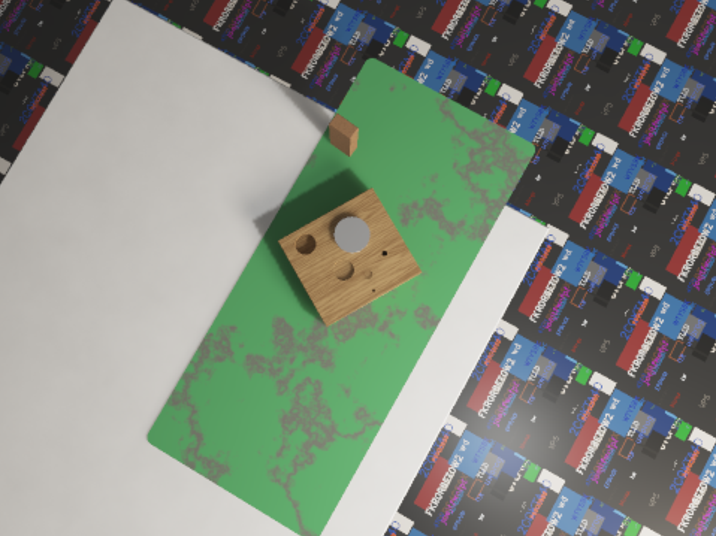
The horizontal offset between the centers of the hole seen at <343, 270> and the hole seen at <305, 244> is 0.060 m.
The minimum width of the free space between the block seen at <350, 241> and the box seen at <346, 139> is 0.056 m.
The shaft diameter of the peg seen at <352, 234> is 0.047 m.
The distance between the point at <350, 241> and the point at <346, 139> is 0.132 m.
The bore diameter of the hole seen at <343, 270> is 0.027 m.
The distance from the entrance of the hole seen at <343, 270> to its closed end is 0.005 m.
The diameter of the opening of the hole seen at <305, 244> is 0.028 m.
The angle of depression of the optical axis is 86 deg.
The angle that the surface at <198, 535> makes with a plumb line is 90 deg.
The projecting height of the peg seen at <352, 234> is 0.008 m.
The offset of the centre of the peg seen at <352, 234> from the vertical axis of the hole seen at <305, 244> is 0.062 m.
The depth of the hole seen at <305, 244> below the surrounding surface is 0.012 m.
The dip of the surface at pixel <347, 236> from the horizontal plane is 0 deg.
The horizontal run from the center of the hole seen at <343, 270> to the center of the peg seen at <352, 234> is 0.047 m.
